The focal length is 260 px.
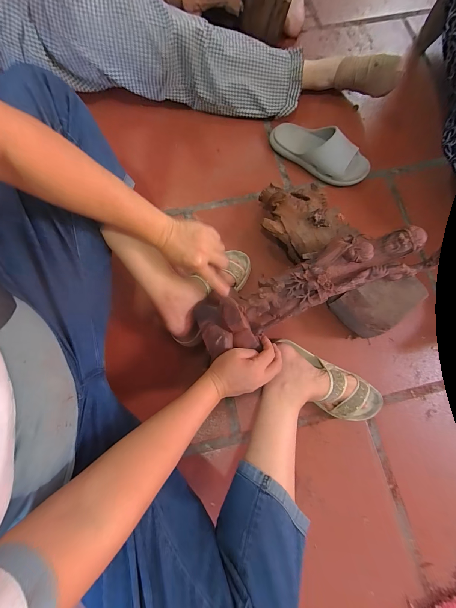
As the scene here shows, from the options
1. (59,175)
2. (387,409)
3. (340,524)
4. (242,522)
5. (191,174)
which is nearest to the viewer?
(59,175)

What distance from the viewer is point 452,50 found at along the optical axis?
621mm

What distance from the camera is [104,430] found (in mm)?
346

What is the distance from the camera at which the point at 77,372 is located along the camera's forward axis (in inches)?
13.37

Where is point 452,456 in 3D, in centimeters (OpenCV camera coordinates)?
(43.4, 29.5, 50.7)

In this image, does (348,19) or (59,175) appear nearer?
(59,175)

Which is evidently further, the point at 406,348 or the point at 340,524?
the point at 406,348

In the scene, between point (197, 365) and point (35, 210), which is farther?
point (197, 365)

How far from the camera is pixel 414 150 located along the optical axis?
2.243 feet

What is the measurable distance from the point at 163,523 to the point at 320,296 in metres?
0.373

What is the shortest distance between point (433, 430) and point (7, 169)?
776 mm

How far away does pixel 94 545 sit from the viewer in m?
0.217

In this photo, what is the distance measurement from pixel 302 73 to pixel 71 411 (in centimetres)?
87.3

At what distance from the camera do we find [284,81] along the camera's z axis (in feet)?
2.081

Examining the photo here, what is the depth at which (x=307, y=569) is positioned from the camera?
46.0 centimetres

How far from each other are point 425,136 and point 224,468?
929 mm

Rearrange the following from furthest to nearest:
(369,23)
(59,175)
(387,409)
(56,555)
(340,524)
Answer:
(369,23) > (387,409) > (340,524) > (59,175) > (56,555)

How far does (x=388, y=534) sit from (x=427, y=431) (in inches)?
7.82

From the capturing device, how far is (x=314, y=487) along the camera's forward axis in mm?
496

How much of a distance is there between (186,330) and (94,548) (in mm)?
312

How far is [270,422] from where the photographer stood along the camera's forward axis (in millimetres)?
399

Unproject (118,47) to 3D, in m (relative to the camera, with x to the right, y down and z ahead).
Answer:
(-0.234, -0.544, 0.558)

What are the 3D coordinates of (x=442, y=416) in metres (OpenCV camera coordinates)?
(0.427, 0.225, 0.523)
